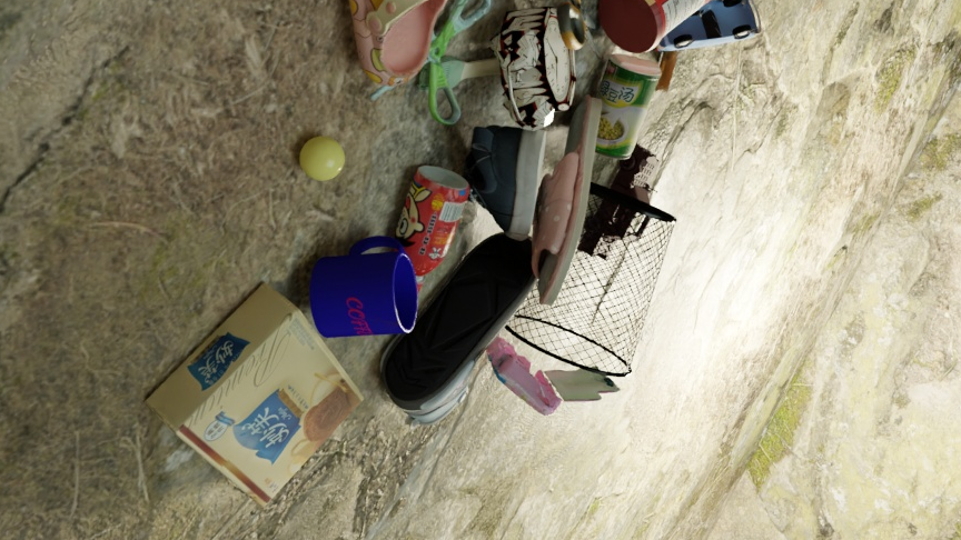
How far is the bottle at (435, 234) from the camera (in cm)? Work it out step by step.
Edges: (459, 174), (418, 288)
Real size across the line of sight ≈ 12.8 cm
Size in the image = √((459 - 418)² + (288 - 174)²) = 121 px
Focal length ≈ 1020 px
Depth = focal length × real size / size in the image = 1020 × 12.8 / 121 = 107.9 cm
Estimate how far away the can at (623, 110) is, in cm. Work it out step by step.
Edges: (637, 54), (601, 154)
Real size across the line of sight ≈ 13.4 cm
Size in the image = √((637 - 601)² + (154 - 54)²) = 106 px
Depth = focal length × real size / size in the image = 1020 × 13.4 / 106 = 128.9 cm
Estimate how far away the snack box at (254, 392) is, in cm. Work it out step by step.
Edges: (189, 445), (312, 322)
Real size across the line of sight ≈ 17.1 cm
Size in the image = √((312 - 189)² + (445 - 322)²) = 174 px
Depth = focal length × real size / size in the image = 1020 × 17.1 / 174 = 100.2 cm
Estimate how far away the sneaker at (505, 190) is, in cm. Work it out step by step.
Edges: (507, 126), (508, 236)
Real size across the line of sight ≈ 12.2 cm
Size in the image = √((508 - 507)² + (236 - 126)²) = 110 px
Depth = focal length × real size / size in the image = 1020 × 12.2 / 110 = 113.1 cm
